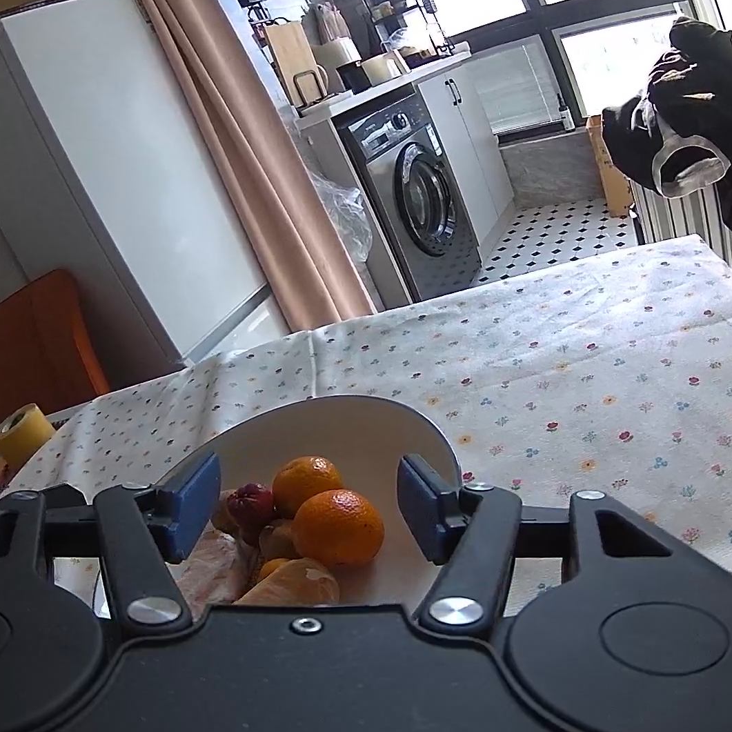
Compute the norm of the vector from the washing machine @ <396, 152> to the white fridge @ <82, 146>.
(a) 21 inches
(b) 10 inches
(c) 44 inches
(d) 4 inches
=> (c)
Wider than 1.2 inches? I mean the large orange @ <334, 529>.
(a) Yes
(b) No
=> (a)
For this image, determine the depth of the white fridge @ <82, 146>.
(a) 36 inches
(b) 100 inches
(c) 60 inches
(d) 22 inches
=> (a)
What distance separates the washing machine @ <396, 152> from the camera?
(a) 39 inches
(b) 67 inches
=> (b)
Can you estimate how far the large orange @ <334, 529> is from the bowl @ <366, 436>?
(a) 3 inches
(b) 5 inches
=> (a)
